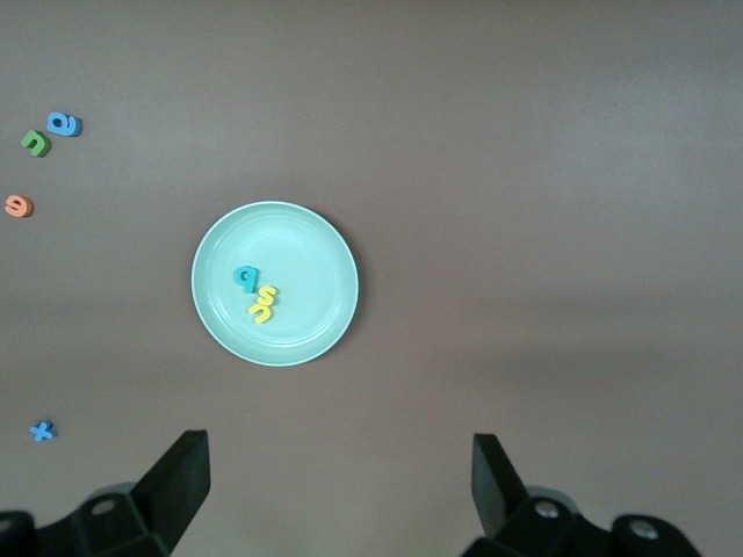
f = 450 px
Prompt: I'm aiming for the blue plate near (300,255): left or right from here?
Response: left

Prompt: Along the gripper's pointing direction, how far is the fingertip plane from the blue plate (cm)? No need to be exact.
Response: approx. 39 cm

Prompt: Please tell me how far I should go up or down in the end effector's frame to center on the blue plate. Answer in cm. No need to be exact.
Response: up: 4 cm

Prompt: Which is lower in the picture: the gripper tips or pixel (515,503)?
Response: pixel (515,503)

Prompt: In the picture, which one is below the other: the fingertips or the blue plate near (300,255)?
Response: the fingertips

